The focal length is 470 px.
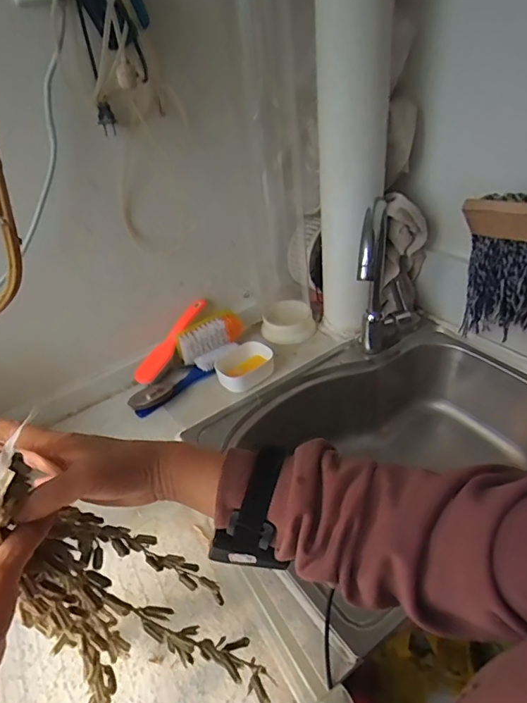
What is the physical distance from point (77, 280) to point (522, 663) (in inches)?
28.90

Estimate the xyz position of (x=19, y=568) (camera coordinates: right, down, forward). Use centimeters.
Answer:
(-16.4, 14.6, 30.9)

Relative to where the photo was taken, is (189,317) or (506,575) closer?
(506,575)

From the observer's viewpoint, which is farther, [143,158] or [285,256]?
[285,256]

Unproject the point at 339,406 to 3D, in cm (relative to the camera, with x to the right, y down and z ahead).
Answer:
(14.3, 10.6, 88.0)

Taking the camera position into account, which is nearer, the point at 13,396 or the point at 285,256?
the point at 13,396

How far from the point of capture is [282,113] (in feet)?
2.338

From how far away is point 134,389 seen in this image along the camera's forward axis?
857mm

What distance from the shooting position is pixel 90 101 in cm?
63.9

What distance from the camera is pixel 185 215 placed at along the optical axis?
0.785m

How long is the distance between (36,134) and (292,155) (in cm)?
37.5

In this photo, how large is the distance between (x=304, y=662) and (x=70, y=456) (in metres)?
0.285

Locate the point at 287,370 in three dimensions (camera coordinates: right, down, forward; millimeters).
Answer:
(43, 36, 850)

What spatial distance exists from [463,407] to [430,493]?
624mm

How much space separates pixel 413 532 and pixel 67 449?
25.9 centimetres

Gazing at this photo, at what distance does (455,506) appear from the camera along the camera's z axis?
290 millimetres

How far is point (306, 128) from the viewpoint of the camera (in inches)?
31.34

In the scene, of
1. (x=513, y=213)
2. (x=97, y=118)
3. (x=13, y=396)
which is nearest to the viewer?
(x=513, y=213)

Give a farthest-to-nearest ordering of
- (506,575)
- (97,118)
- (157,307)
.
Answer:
(157,307) > (97,118) > (506,575)

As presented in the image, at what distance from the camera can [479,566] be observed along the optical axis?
26.7cm

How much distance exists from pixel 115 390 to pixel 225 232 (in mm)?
355

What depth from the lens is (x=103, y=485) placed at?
337 mm

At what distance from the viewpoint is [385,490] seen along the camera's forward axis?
0.327 meters
